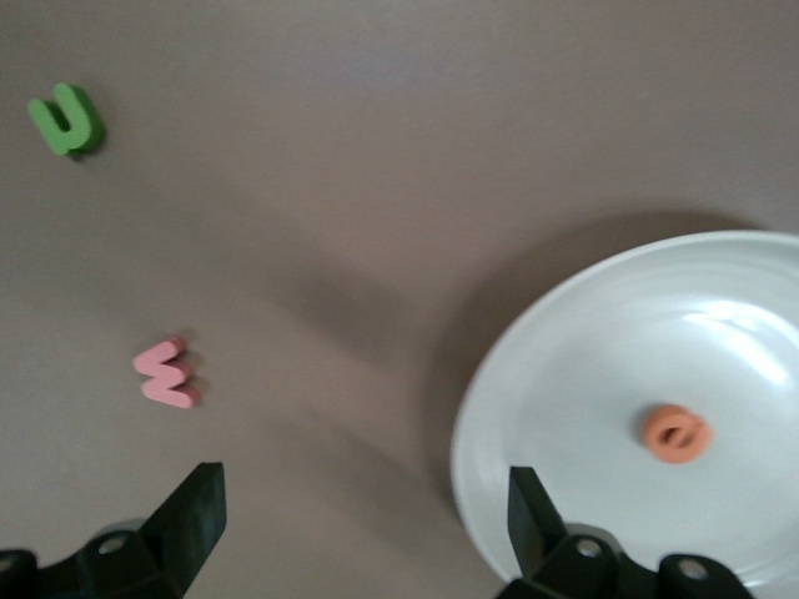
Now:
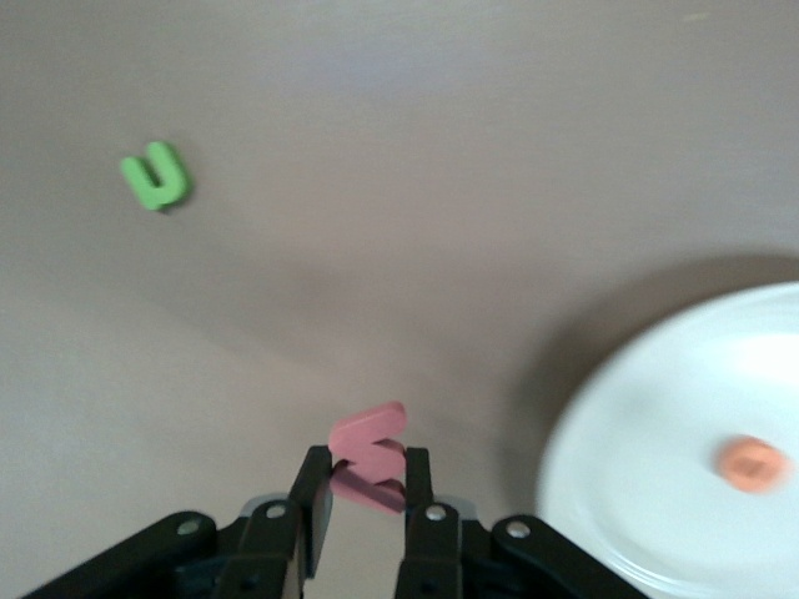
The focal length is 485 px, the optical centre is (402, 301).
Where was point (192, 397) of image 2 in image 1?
[109, 353]
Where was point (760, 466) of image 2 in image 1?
[684, 434]
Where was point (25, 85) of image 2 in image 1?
out of view
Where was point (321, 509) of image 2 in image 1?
on the gripper
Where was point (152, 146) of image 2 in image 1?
[58, 87]
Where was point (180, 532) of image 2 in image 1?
on the gripper
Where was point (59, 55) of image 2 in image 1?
out of view
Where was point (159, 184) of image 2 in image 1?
[67, 127]
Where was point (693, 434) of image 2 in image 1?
[614, 401]
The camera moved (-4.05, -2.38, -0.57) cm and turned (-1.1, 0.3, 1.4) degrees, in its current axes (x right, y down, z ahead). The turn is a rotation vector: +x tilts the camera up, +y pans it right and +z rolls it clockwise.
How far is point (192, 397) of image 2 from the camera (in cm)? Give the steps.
Match in image 1: (109, 353)
Lens distortion: small
Without the rotation = (109, 353) rotated by (1.1, -0.3, -1.4) degrees = (107, 351)
Parallax in x = 107 − 192 = -85 px
Pixels from centre = 107 − 402 = -295 px
Depth = (focal length × move right − pixels from centre × move ahead) / parallax = (485 × (-4.05) − (-295) × (-0.57)) / (-85) = (-1964.25 − 168.15) / (-85) = -2132.4 / (-85) = 25.1 cm
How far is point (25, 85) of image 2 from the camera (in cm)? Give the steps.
Match in image 1: out of view, so can't triangulate
Depth ≈ 20.5 cm
